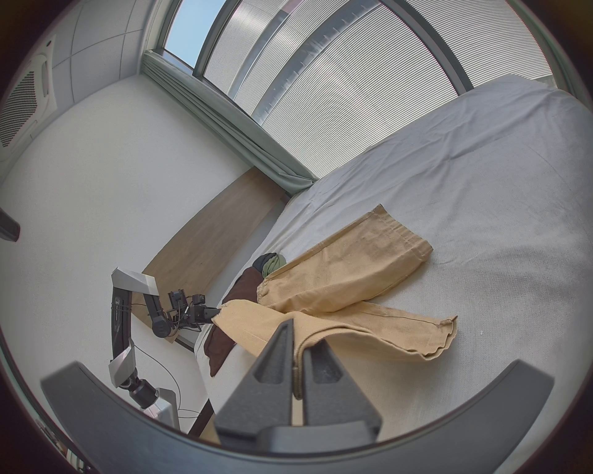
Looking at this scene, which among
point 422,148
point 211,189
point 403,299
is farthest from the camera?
point 211,189

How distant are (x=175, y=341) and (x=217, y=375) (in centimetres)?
57.1

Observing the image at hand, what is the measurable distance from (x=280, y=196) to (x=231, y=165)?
0.536m

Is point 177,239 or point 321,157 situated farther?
point 321,157

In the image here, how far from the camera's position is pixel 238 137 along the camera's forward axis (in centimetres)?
116.9

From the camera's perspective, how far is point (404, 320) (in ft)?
0.600

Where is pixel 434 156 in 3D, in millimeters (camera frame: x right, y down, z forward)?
(416, -245, 354)

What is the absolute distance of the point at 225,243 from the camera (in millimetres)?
1073

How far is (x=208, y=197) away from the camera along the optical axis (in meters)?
1.118

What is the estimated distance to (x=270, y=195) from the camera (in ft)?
4.657

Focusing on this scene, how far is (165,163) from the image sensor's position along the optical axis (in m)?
0.958

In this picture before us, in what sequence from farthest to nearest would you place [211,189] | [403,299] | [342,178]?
[211,189] > [342,178] > [403,299]

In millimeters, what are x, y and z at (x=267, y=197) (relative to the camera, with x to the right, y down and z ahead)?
(-251, -364, 1399)

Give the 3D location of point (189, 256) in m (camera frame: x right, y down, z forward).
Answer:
(-0.679, 0.122, 0.908)

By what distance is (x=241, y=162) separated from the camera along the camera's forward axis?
137.7 centimetres

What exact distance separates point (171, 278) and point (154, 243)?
0.251 m

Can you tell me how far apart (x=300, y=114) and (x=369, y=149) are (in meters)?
0.585

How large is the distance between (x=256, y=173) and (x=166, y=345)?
1480mm

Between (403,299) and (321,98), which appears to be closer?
(403,299)

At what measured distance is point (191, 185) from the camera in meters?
1.060

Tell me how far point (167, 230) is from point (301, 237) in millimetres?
897

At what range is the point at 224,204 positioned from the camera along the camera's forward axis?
1150mm

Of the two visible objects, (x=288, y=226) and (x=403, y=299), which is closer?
(x=403, y=299)
